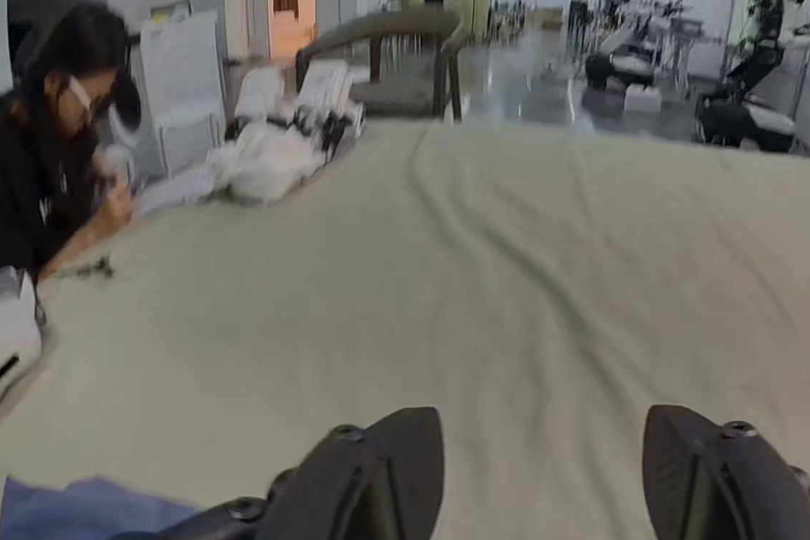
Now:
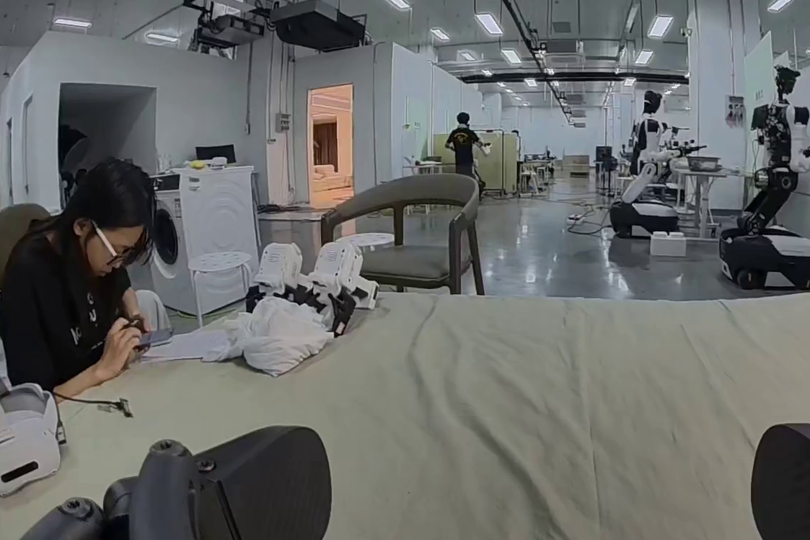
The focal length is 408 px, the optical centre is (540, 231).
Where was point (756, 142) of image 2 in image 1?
[745, 12]
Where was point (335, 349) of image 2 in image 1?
[327, 173]
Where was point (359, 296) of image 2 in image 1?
[346, 123]
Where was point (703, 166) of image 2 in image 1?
[686, 28]
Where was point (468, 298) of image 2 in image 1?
[454, 127]
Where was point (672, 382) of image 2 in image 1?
[676, 208]
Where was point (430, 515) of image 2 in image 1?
[459, 322]
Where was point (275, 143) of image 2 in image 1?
out of view
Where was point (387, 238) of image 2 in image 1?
[363, 73]
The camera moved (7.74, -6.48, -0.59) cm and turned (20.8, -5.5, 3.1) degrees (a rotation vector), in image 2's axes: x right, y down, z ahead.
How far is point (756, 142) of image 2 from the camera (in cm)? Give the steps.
Same point in image 1: (745, 12)
Lens distortion: too large to triangulate
Depth by eye ≈ 276.0 cm
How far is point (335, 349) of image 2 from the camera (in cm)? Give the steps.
Same point in image 1: (327, 173)
Lens distortion: too large to triangulate
Depth by eye ≈ 71.7 cm
